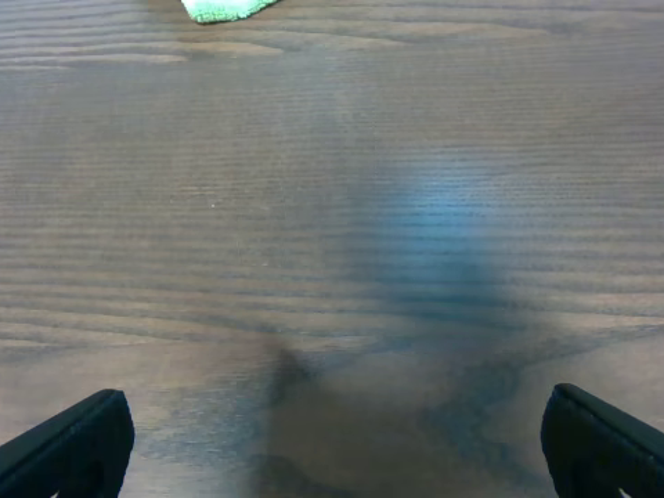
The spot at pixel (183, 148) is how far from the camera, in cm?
Its depth is about 24.3 cm.
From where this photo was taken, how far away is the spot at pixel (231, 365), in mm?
Its depth is about 184 mm.
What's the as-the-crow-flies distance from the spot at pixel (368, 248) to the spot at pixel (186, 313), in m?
About 0.086 m apart.
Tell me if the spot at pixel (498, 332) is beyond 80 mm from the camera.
yes
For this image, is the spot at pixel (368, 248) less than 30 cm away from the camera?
yes
